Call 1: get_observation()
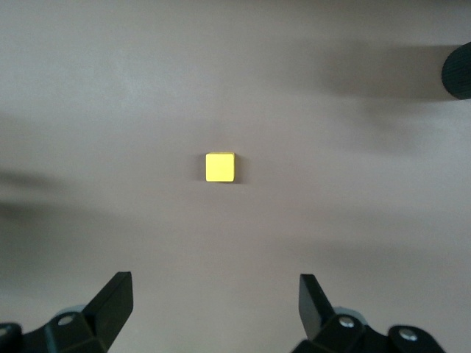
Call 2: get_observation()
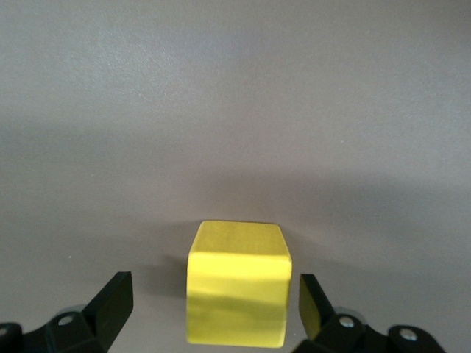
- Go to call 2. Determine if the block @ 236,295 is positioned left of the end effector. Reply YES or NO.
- NO.
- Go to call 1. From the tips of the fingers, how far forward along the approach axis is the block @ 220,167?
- 35.5 cm.
